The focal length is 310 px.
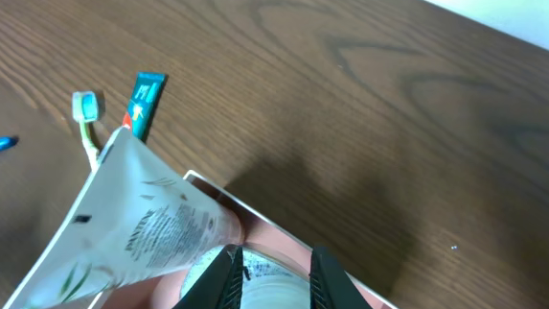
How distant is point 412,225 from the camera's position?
0.968ft

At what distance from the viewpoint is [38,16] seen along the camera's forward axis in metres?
0.41

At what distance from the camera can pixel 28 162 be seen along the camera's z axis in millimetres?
355

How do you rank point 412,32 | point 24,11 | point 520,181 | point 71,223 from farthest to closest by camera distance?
point 24,11 > point 412,32 > point 520,181 > point 71,223

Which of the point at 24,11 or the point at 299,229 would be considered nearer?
the point at 299,229

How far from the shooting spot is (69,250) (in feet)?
0.38

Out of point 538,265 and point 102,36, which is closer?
point 538,265

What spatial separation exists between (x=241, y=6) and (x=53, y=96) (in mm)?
256

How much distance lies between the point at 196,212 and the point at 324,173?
0.548ft

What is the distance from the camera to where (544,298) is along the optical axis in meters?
0.27

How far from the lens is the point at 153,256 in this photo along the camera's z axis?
0.526 feet

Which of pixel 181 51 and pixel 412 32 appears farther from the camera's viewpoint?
pixel 181 51

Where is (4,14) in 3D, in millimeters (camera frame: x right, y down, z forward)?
(-367, -190, 419)

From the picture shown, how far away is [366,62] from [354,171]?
0.12 meters

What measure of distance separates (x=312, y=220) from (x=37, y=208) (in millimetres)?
301

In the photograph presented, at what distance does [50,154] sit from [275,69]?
277 mm

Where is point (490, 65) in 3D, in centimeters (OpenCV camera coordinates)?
(22.9, -9.4, 32.9)

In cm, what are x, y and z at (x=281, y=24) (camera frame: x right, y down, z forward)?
(0.8, -15.5, 37.0)

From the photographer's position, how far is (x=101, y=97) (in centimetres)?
36.8

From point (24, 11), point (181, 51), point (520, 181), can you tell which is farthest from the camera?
point (24, 11)

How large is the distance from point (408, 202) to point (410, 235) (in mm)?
32

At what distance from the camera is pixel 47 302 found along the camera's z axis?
114mm

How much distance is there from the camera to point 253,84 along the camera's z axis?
0.35 meters
